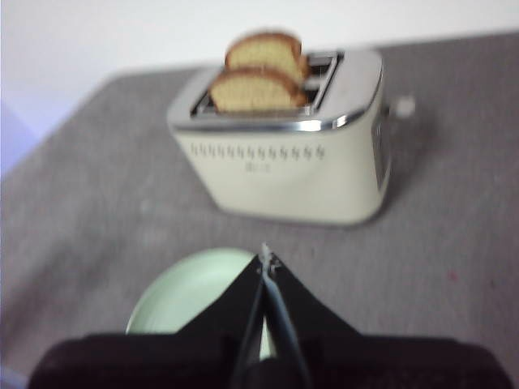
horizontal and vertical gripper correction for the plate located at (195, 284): left 9.0cm; down 21.0cm
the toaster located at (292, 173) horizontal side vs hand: right
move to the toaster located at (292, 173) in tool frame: right 3.0cm; down 5.6cm; forward 27.5cm
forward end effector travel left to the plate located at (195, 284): 28.6cm
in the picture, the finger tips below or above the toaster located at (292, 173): below
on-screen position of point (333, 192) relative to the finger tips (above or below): above
